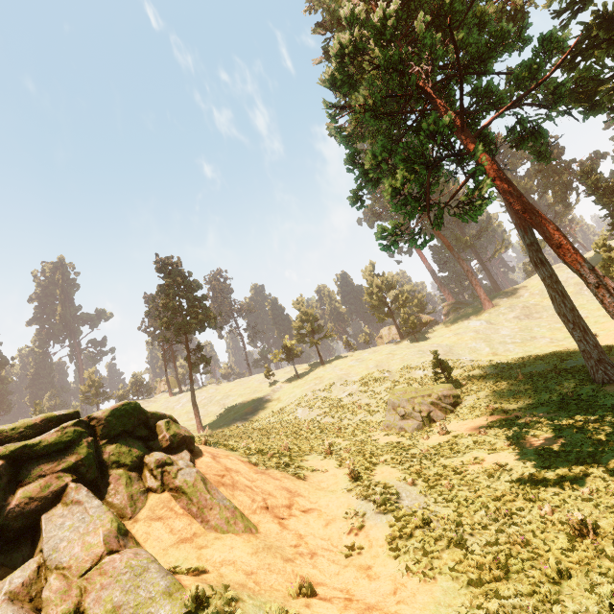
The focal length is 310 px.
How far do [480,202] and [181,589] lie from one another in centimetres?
1410

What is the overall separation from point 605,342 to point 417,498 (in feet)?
99.4

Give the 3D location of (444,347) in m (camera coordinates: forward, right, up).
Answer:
(41.81, 18.75, -5.55)

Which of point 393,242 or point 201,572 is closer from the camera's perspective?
point 201,572

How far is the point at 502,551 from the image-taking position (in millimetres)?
8219

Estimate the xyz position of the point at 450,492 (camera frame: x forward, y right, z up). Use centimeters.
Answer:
(1205, 563, -728)

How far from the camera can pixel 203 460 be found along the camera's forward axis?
12820mm

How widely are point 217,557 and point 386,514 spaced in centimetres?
589

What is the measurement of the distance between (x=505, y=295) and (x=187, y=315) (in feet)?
185

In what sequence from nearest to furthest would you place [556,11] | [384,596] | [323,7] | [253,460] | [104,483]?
[384,596] < [104,483] < [253,460] < [556,11] < [323,7]

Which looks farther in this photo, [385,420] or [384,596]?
[385,420]

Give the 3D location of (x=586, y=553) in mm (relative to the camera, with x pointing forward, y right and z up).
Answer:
(7582, 6907, -6077)

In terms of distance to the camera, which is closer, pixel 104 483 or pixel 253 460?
pixel 104 483

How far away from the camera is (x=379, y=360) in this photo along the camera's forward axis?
4259 centimetres

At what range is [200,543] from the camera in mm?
9086

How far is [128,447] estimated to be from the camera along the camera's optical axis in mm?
11070

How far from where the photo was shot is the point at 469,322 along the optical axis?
164ft

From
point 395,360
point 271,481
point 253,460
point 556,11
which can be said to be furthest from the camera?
point 395,360

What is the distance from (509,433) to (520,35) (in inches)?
748

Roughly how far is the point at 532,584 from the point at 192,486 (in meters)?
9.70

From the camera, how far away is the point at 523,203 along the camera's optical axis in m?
11.7

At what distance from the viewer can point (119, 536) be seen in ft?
26.5

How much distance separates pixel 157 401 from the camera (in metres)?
64.1
